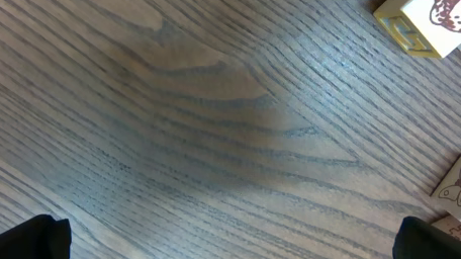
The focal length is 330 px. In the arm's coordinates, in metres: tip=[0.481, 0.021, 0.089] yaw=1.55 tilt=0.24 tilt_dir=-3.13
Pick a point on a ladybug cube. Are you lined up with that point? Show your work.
Ladybug cube: pixel (444, 3)
Spot straight below the gripper: (218, 143)
Gap right in the picture ≈ 0.095 m
Gap up in the picture ≈ 0.073 m
Picture right, in the arm's axes = (cos(yaw), sin(yaw)) = (cos(1.55), sin(1.55)) = (0.021, 1.000)
Picture up, in the arm's axes = (-sin(yaw), cos(yaw)) = (-1.000, 0.021)
Move = gap right · picture right + gap up · picture up = 0.095 · (0.021, 1.000) + 0.073 · (-1.000, 0.021) = (-0.071, 0.097) m
Goal = tip + move = (0.481, 0.021) + (-0.071, 0.097) = (0.410, 0.118) m
Distance to move = √((-0.071)² + 0.097²) = 0.120 m
Lined up (within 0.02 m)? 0.120 ≥ 0.02, so no
